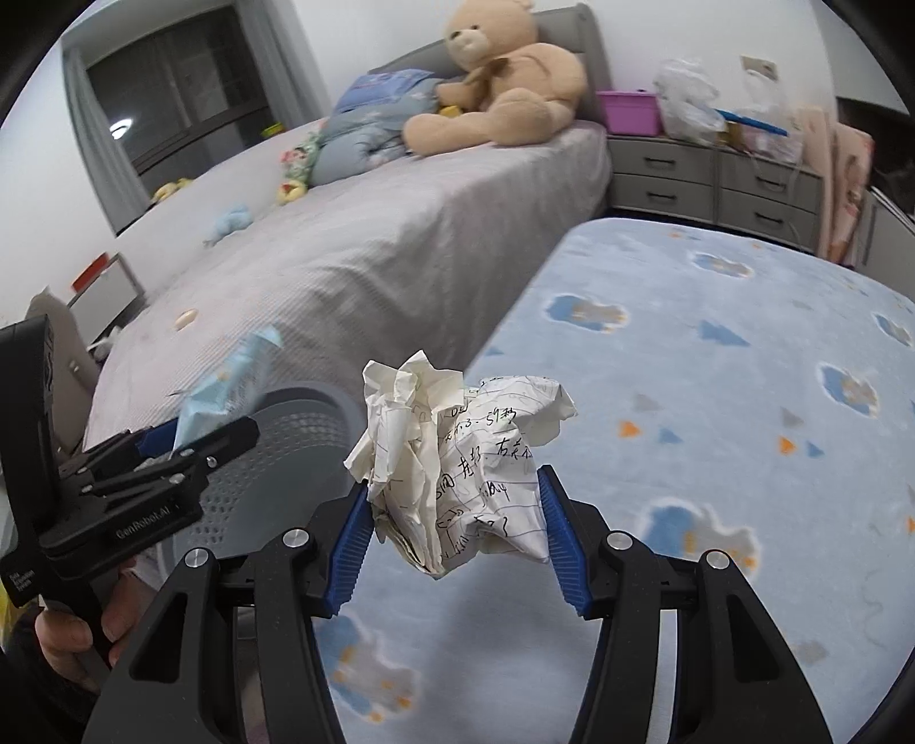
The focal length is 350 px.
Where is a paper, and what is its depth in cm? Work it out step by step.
Pixel: (443, 455)
Opposite edges: (353, 449), (538, 487)
Apparent size = √((538 - 353)² + (487 - 449)²) = 189 px
Real size ≈ 5.8 cm
Depth = focal length × real size / apparent size = 350 × 5.8 / 189 = 10.7 cm
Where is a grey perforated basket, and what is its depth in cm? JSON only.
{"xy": [268, 491], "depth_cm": 39.8}
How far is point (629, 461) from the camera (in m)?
0.210
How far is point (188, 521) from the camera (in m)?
0.102
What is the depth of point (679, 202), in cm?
107.3
